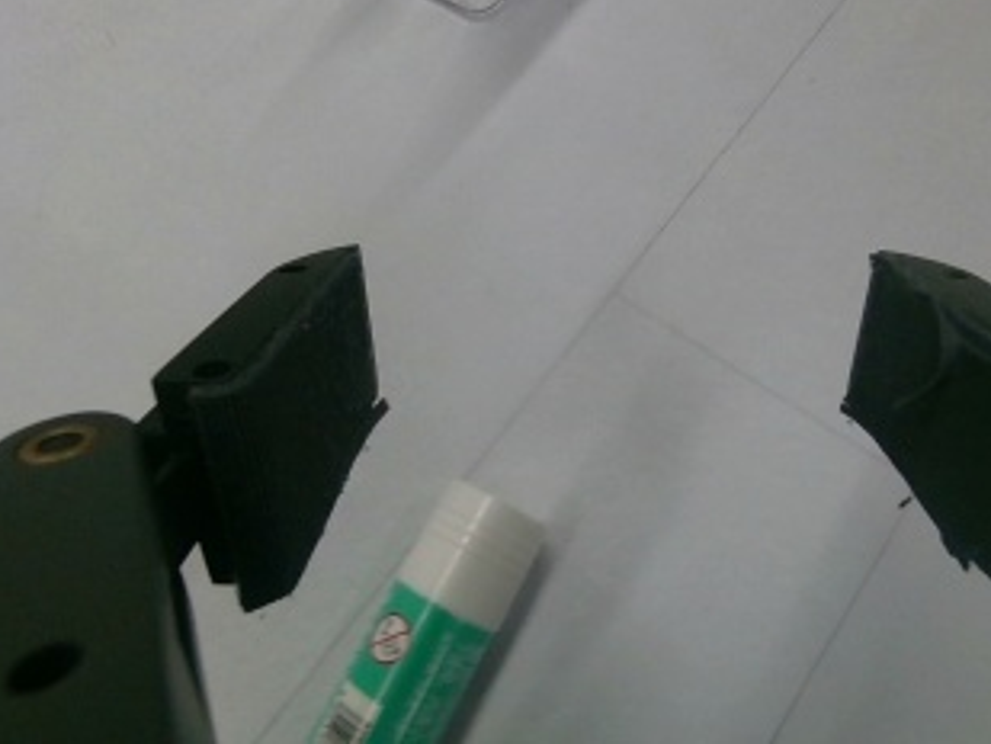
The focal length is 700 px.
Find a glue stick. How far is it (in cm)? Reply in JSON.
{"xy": [466, 566], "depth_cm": 15.2}
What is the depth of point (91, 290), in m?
0.212
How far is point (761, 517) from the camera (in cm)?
17.0
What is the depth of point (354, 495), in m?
0.181
